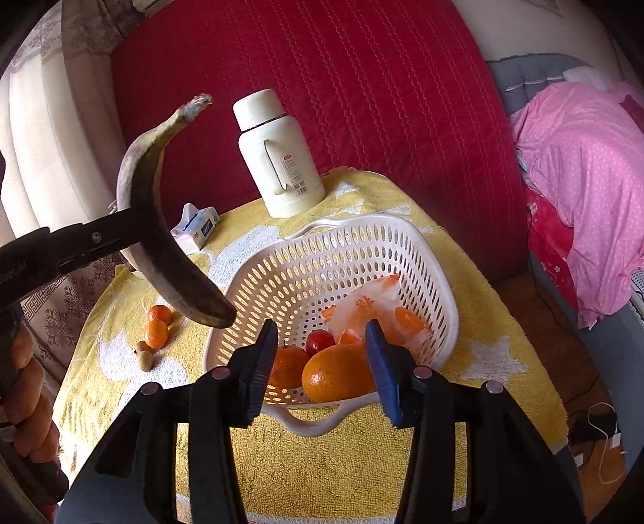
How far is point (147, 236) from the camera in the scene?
10.6 cm

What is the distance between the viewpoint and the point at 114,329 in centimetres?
37.2

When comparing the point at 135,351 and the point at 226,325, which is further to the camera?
the point at 135,351

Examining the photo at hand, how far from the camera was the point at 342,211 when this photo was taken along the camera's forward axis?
1.316ft

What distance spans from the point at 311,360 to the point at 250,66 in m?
1.094

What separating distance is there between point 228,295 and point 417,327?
151 mm

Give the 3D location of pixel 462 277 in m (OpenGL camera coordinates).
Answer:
(0.146, -0.014, -0.221)

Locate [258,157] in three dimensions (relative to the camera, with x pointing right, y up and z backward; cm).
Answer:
(-10.7, 18.8, -39.7)

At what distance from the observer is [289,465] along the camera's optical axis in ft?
0.437

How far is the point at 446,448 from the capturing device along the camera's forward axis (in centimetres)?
4.3

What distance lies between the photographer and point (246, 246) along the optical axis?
1.355 ft

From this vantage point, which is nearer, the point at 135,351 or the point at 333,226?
the point at 333,226

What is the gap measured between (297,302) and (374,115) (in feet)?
2.757

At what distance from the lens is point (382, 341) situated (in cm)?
9.8

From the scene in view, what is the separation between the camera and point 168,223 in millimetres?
1077

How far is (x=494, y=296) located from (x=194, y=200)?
1.158 m

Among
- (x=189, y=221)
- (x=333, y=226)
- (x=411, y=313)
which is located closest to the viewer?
(x=411, y=313)

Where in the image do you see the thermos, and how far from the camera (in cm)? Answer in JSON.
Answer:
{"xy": [282, 157], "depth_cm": 39.9}
